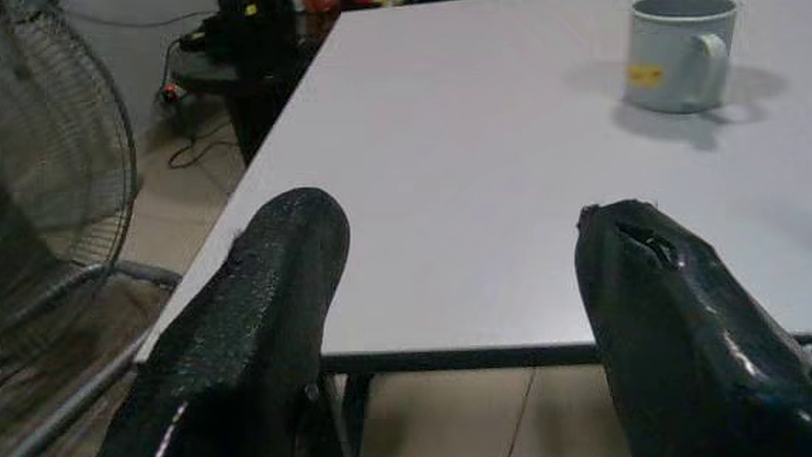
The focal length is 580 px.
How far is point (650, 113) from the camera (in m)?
0.47
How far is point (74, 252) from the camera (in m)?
0.66
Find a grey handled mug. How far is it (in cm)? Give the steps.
Location: (681, 41)
Edge pixels: (629, 48), (728, 56)
Size in pixels = sqrt((728 - 629)^2 + (56 - 48)^2) = 99 px
Real size: about 6.9 cm
Distance = focal length * real size / size in pixels = 580 * 6.9 / 99 = 40.4 cm
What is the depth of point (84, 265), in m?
0.69
